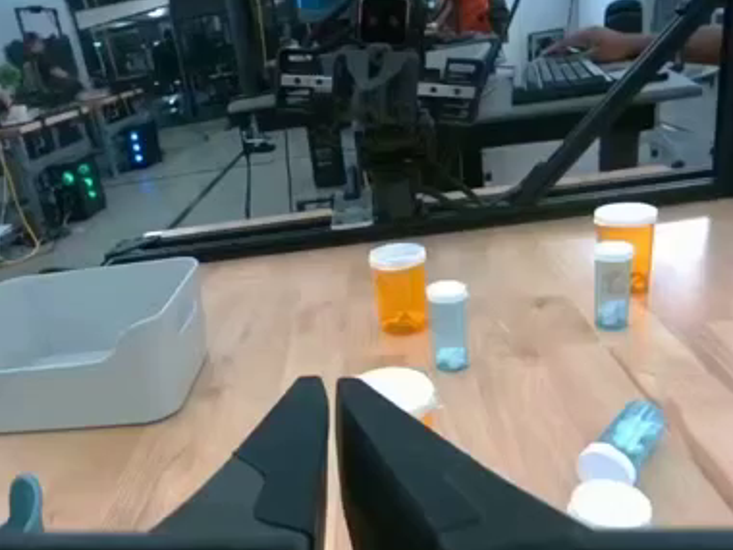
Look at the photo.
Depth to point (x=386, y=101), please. 54.4 centimetres.
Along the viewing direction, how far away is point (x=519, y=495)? 6.8 centimetres.
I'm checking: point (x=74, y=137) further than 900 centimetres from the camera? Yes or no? No.
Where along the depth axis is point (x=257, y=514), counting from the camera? 6.0 centimetres.
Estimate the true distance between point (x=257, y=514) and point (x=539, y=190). 72.3 centimetres.
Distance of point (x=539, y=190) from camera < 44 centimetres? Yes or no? No.
